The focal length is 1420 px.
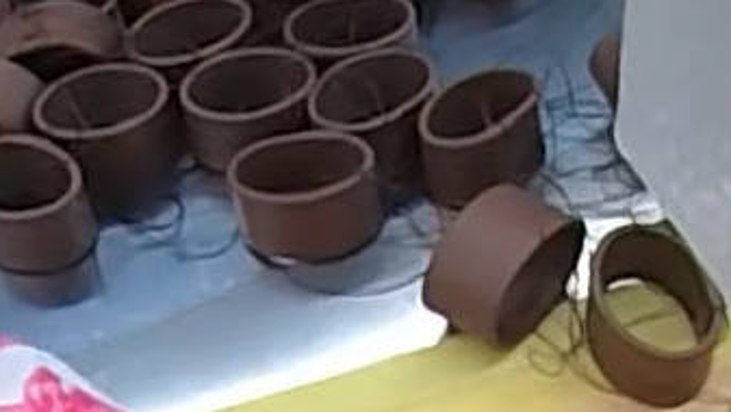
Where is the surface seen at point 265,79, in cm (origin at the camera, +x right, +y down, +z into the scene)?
(-2.3, -3.0, 33.2)

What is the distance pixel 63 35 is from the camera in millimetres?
338

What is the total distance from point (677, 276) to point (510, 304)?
0.035 metres

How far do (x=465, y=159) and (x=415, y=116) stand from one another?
0.59 inches

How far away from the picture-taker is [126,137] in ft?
1.073

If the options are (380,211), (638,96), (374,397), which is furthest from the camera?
(380,211)

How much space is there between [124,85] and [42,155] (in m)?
0.027

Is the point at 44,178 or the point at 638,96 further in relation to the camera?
the point at 44,178

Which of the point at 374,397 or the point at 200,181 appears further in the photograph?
the point at 200,181

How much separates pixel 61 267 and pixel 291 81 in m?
0.068

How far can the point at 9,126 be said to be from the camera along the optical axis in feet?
1.081

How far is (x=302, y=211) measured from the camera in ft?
1.005

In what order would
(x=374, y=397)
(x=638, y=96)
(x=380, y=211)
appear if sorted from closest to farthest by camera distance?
(x=638, y=96)
(x=374, y=397)
(x=380, y=211)

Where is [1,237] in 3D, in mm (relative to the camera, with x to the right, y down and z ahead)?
(-81, 7, 316)

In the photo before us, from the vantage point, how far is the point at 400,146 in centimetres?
32.0

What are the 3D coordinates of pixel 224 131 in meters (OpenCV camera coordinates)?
(-0.032, -0.017, 0.326)

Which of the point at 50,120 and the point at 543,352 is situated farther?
the point at 50,120

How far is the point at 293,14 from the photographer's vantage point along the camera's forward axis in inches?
13.63

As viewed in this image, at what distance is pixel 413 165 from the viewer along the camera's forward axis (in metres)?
0.324

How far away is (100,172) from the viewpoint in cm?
32.8

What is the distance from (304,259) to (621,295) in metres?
0.069

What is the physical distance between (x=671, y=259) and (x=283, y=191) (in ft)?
0.271

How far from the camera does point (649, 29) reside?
0.521 feet
